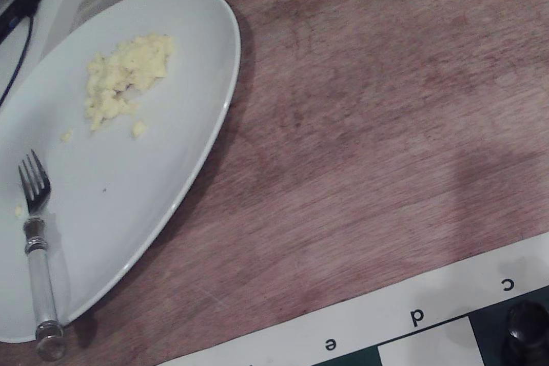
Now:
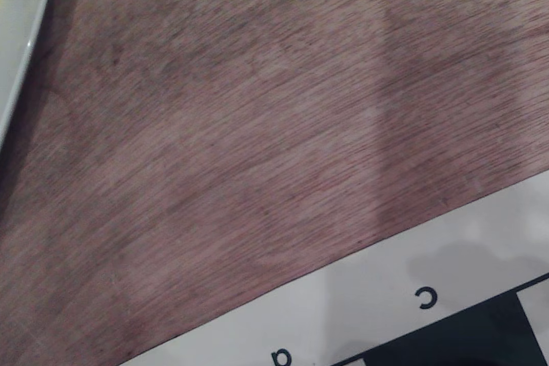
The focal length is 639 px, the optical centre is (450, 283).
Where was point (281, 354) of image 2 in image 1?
[417, 312]
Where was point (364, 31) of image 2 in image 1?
[476, 133]
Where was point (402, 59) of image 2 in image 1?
[499, 153]
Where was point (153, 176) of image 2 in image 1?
[331, 204]
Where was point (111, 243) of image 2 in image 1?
[296, 242]
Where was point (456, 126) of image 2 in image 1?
[529, 193]
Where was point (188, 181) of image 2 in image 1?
[358, 210]
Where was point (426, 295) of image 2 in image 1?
[507, 283]
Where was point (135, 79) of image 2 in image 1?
[314, 140]
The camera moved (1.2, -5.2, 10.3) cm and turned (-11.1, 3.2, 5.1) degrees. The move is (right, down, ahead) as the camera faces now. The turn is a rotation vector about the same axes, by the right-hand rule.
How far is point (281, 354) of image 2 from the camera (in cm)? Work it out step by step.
In image 1: (417, 312)
Lens distortion: too large to triangulate
Depth ~ 14.5 cm
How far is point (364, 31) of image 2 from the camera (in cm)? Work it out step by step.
In image 1: (476, 133)
Lens distortion: too large to triangulate
Depth ~ 16.0 cm
